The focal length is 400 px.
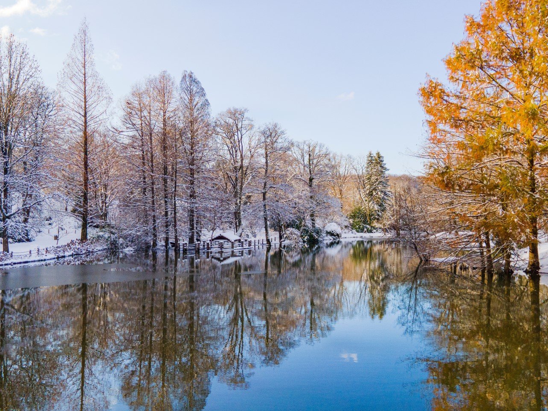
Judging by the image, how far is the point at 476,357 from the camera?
644 centimetres

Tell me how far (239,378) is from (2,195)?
2111 centimetres

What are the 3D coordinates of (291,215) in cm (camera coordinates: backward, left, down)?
(-3675, -159, 92)

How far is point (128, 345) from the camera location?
24.0 ft

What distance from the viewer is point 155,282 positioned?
1432cm

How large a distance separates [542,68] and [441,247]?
6.98 m

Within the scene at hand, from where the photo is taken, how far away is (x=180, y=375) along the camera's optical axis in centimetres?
593

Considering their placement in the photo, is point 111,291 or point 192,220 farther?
point 192,220

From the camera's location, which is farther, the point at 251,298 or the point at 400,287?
the point at 400,287

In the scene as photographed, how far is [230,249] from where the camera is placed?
1234 inches

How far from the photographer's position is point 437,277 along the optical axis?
15922 millimetres

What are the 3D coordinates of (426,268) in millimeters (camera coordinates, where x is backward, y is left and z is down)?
(-19006, -7340, 3044)

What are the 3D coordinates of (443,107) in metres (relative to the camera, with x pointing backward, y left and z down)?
(-12.76, -5.47, -3.17)

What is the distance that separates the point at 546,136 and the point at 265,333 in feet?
33.0

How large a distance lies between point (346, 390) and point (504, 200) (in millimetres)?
9696

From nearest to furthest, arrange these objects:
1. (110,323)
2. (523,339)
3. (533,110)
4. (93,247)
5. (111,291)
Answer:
(523,339)
(110,323)
(533,110)
(111,291)
(93,247)

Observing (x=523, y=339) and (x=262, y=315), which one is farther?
(x=262, y=315)

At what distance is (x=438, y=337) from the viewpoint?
25.2 ft

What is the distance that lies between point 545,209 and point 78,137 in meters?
29.9

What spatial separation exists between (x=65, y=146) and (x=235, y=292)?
2561cm

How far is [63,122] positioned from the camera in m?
28.2

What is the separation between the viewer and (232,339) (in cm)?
771

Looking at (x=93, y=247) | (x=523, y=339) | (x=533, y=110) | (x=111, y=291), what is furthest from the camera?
(x=93, y=247)
